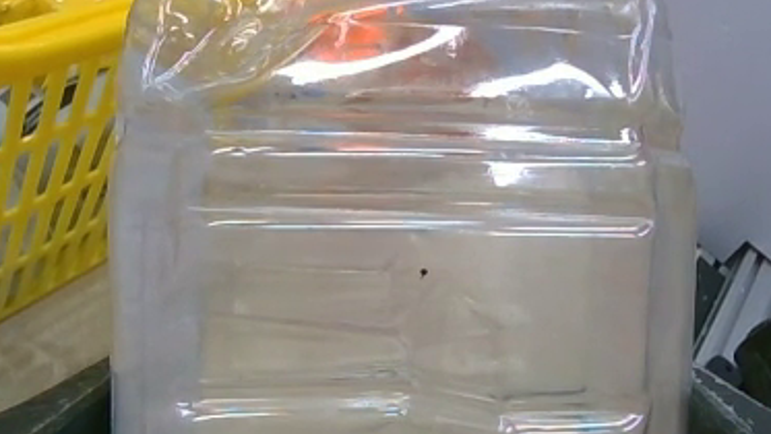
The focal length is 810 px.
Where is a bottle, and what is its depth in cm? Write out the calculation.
Location: (406, 300)
Edges: (112, 216), (693, 218)
Size in the image = √((693 − 112)² + (218 − 216)²) = 581 px
Real size ≈ 7.2 cm
Distance from the camera = focal length × real size / size in the image = 810 × 7.2 / 581 = 10.0 cm
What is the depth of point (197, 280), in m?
0.10
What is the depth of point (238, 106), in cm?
9.3
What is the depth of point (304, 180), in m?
0.09
